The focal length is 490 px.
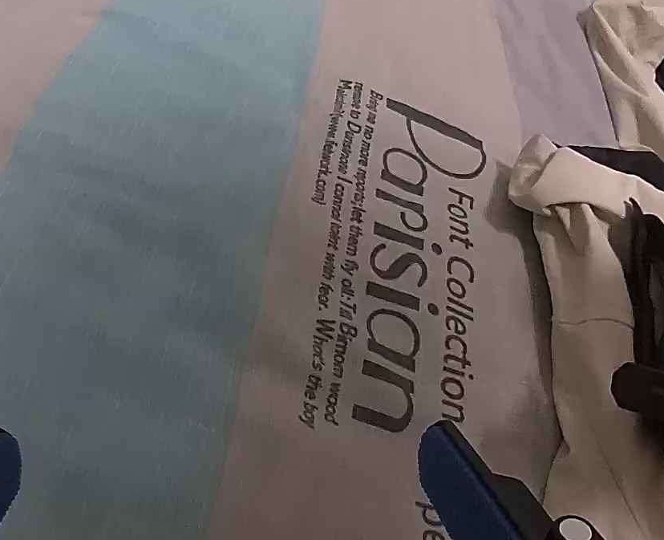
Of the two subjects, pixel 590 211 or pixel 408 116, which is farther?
pixel 408 116

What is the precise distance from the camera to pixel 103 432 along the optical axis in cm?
17.0

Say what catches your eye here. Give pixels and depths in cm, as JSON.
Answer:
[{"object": "jacket", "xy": [592, 269], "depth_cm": 22.2}, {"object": "striped bedsheet", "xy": [142, 219], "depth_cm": 21.5}]

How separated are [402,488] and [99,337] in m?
0.14

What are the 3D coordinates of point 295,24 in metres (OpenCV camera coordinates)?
(-0.017, -0.166, 0.307)

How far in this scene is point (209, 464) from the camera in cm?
17.7

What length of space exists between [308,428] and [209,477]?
0.04 m

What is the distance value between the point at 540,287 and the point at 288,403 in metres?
0.16

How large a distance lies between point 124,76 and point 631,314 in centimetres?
30.1

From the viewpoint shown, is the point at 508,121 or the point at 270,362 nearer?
the point at 270,362

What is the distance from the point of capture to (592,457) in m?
0.20

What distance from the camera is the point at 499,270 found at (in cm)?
25.9

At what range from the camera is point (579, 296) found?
0.734 ft

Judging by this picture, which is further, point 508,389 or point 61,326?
point 508,389

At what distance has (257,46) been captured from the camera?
287mm

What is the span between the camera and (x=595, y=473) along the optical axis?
7.64 inches

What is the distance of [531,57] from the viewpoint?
36.9 centimetres

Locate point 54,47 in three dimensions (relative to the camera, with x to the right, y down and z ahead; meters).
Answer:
(-0.164, -0.143, 0.250)
